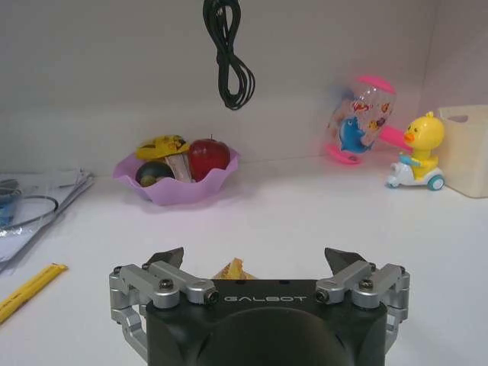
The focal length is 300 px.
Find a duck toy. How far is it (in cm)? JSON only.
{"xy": [415, 169], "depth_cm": 48.1}
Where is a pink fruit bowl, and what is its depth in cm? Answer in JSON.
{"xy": [170, 191], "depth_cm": 44.9}
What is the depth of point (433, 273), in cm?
31.5
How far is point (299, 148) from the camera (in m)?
0.664
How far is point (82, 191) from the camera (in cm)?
54.8
